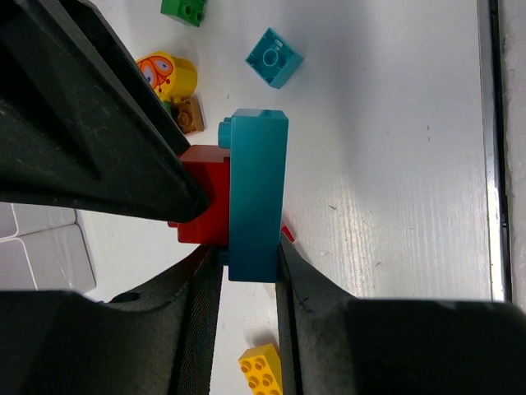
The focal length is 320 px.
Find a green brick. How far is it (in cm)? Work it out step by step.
Position in the image: (189, 11)
Edges: (162, 13), (203, 13)
Apparent size = 203 - 162 = 41 px
Real size ≈ 3.6 cm
Distance from the camera = focal length * real size / apparent size = 320 * 3.6 / 41 = 28.1 cm
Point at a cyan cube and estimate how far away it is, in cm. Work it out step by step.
Position in the image: (273, 59)
Edges: (257, 44), (290, 75)
Apparent size = sqrt((290 - 257)^2 + (75 - 44)^2) = 45 px
Real size ≈ 3.5 cm
Distance from the camera = focal length * real size / apparent size = 320 * 3.5 / 45 = 24.9 cm
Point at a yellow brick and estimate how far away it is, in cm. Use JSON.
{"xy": [260, 364], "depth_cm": 29.4}
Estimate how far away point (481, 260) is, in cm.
22.7
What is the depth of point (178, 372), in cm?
7.3
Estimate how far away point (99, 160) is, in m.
0.10
